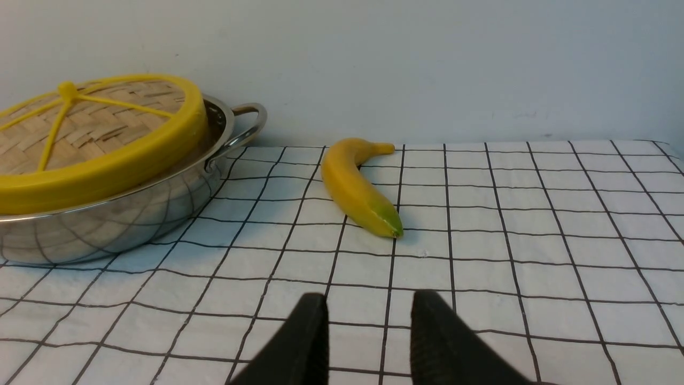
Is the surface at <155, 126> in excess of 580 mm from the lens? no
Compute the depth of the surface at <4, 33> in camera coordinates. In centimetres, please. 54.7 cm
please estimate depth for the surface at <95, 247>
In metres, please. 0.394 m
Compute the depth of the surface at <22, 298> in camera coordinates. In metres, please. 0.384 m
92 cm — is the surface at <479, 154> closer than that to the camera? yes
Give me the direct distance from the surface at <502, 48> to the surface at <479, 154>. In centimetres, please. 11.6 cm
